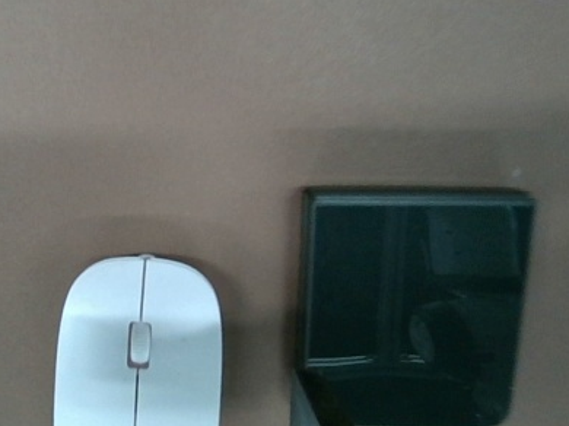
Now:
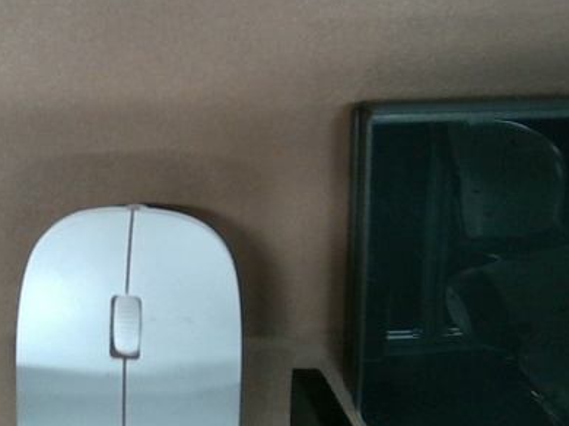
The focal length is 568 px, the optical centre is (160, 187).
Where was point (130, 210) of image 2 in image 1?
[143, 259]
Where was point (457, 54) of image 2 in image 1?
[375, 156]
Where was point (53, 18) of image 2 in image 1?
[90, 118]
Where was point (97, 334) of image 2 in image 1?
[118, 350]
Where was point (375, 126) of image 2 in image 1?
[317, 207]
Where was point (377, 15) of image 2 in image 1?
[321, 127]
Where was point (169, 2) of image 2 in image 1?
[176, 111]
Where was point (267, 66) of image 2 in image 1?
[244, 158]
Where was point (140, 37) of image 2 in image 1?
[154, 134]
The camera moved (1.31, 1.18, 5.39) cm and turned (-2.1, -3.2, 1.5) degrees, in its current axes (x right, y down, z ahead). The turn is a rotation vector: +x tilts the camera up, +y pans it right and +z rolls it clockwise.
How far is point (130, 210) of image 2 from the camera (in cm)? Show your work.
Same point in image 1: (143, 259)
Lens distortion: small
With the camera's turn undone = (143, 259) rotated by (2.1, 3.2, -1.5) degrees = (176, 238)
Parallax in x = 176 − 130 = 46 px
Pixels from centre = 176 − 160 = 16 px
Depth = (focal length × move right − pixels from centre × move ahead) / parallax = (568 × 1.31 − 16 × 5.39) / 46 = (744.08 − 86.24) / 46 = 657.84 / 46 = 14.3 cm
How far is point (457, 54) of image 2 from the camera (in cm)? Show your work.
Same point in image 1: (375, 156)
Lens distortion: small
With the camera's turn undone = (375, 156) rotated by (2.1, 3.2, -1.5) degrees = (412, 128)
Parallax in y = 128 − 54 = 74 px
Pixels from centre = 128 − 187 = -59 px
Depth = (focal length × move down − pixels from centre × move ahead) / parallax = (568 × 1.18 − (-59) × 5.39) / 74 = (670.24 − (-318.01)) / 74 = 988.25 / 74 = 13.4 cm
